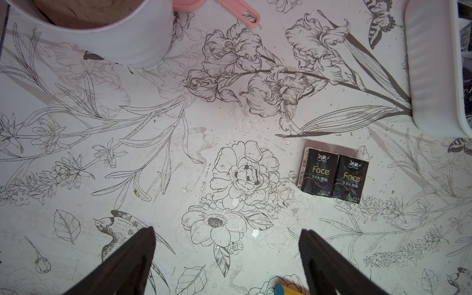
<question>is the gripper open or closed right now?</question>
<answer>Open</answer>
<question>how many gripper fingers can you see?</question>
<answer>Two gripper fingers are visible.</answer>
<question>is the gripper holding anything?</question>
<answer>No, there's nothing between its fingers.</answer>
<question>Which way is the spot at (x=114, y=38) from the hand, and how far along each of the hand's axes in m? Reply in plain English.</question>
<answer>To get to the spot at (x=114, y=38): 0.10 m left, 0.10 m up and 0.10 m forward.</answer>
<question>How far is the pink scoop at (x=239, y=12) from the end of the gripper fingers in m? Reply in plain English.</question>
<answer>About 0.28 m.</answer>
